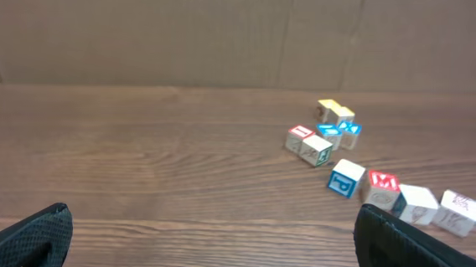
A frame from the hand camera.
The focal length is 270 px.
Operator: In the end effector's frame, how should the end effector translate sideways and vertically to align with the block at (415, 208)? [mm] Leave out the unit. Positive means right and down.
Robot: 222, 138
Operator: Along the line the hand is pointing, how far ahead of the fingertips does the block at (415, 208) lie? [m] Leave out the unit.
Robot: 0.149
